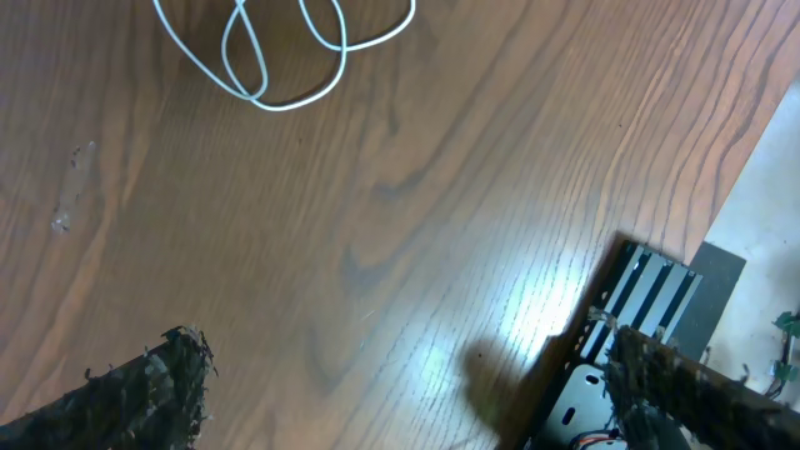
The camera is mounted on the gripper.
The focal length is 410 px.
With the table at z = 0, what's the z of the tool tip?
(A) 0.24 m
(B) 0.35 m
A
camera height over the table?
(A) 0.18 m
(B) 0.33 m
B
